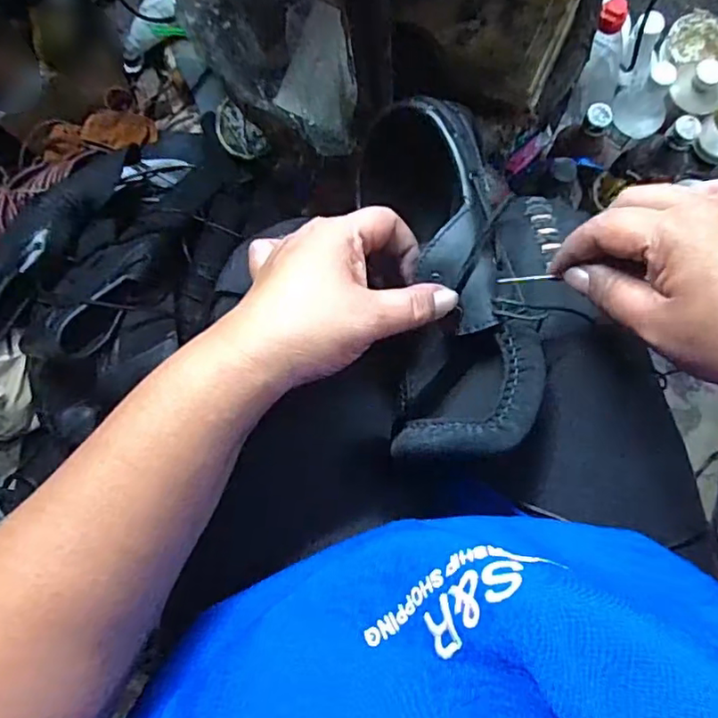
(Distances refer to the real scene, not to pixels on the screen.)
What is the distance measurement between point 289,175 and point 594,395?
1.848 ft

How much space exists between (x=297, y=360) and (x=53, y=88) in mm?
739

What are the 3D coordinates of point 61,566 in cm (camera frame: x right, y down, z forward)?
(-11.1, 7.8, 23.0)

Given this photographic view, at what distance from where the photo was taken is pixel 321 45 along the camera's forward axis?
1.511ft

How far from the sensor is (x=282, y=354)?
0.261 m

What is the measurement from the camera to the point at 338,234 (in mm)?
288

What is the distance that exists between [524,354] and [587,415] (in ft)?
0.170

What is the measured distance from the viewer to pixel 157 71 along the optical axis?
0.853 meters

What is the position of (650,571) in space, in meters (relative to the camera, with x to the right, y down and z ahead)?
(0.137, 0.100, 0.264)

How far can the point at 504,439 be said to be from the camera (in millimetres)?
289

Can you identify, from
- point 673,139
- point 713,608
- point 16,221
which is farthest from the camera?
point 16,221

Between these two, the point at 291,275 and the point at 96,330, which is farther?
the point at 96,330

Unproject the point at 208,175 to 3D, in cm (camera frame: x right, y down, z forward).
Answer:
(-19.4, -23.9, 77.9)

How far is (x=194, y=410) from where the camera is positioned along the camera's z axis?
0.830 ft

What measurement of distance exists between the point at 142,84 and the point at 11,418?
1.593 ft

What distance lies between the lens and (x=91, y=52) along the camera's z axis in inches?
31.84

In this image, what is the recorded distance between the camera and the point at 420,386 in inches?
13.97

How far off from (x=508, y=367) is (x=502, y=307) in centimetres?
3.3

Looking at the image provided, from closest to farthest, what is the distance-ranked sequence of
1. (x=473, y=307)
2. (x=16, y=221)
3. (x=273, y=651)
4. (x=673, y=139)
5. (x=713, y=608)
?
(x=273, y=651), (x=713, y=608), (x=473, y=307), (x=673, y=139), (x=16, y=221)

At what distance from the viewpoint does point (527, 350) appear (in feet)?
1.018

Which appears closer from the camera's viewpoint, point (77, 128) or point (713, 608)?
point (713, 608)

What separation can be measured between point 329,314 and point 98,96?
2.438 ft
